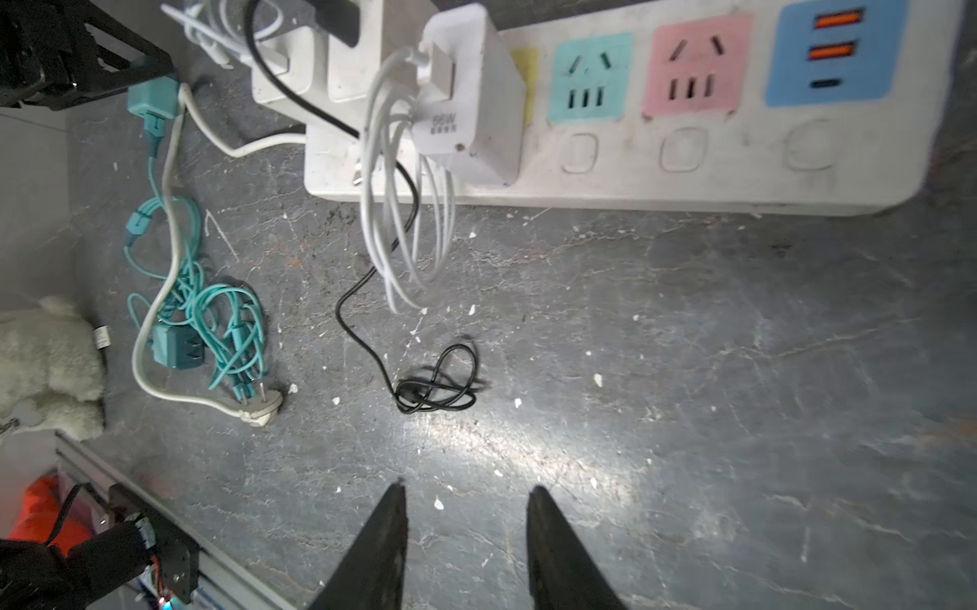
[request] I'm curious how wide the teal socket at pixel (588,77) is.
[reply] 3.4 cm
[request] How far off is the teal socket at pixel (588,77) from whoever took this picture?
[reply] 15.6 cm
